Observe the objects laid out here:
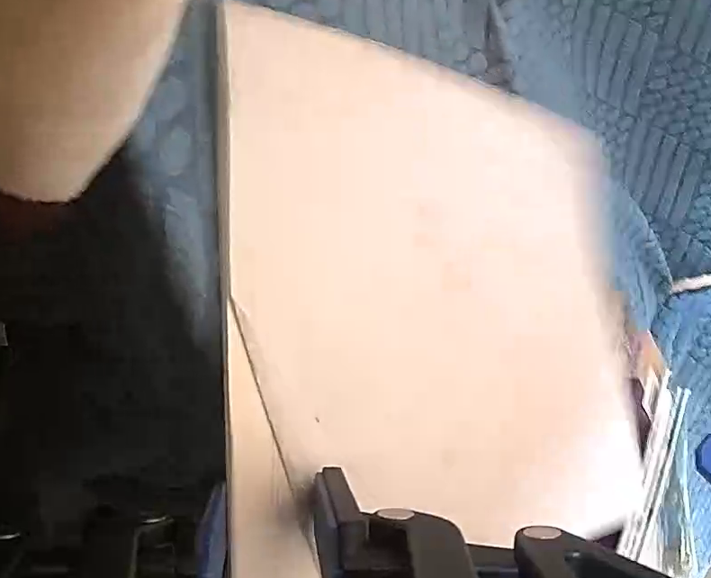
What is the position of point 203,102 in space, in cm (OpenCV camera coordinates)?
(-3.4, -4.3, 15.0)

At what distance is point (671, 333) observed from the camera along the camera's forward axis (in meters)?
0.488

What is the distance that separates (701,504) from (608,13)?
1.398 feet

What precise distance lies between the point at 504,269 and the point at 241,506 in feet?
0.486

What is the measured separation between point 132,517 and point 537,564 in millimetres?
61

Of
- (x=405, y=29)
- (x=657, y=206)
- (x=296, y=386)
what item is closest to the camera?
(x=296, y=386)

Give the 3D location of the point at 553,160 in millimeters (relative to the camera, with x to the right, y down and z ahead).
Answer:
(93, -60, 307)

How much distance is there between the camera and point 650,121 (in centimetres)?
43.9

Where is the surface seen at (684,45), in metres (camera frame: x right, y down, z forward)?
(0.223, -0.164, 0.401)

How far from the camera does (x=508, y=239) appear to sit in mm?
256

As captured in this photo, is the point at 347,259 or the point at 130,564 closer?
the point at 130,564

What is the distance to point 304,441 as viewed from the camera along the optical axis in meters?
0.156

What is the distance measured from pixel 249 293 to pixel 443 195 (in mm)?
93

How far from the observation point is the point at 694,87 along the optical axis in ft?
1.357

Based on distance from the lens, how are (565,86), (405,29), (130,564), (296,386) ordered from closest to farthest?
(130,564), (296,386), (405,29), (565,86)

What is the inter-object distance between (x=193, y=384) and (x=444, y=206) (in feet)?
0.364

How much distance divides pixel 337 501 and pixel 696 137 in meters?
0.423

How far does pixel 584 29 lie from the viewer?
0.398 m

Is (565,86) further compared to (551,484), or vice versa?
(565,86)

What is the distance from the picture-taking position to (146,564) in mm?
87

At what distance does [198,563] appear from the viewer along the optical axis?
0.299 ft

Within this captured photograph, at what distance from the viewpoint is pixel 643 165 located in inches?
17.93
